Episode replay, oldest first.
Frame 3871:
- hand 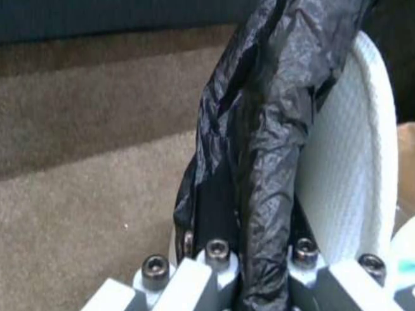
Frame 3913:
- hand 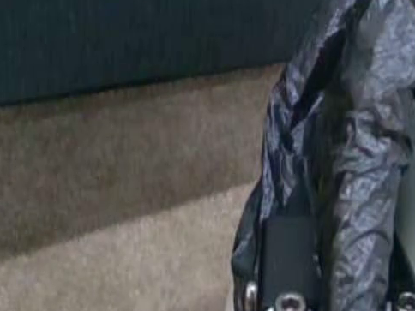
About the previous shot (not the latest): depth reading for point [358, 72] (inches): 4.6
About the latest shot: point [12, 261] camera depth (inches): 18.0
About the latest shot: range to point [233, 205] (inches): 21.0
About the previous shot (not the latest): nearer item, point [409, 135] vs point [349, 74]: point [349, 74]
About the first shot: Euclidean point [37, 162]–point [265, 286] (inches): 16.5
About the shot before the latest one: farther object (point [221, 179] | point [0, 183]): point [0, 183]
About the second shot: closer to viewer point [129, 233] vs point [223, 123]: point [129, 233]
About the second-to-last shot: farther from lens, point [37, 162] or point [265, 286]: point [37, 162]
